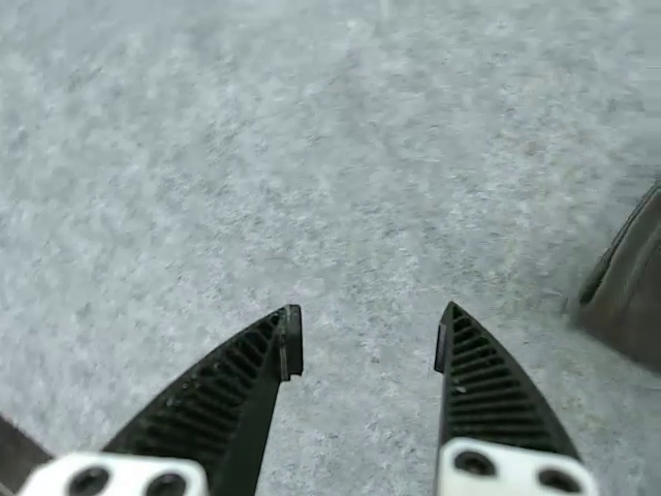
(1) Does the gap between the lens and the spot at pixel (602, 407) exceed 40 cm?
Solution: No
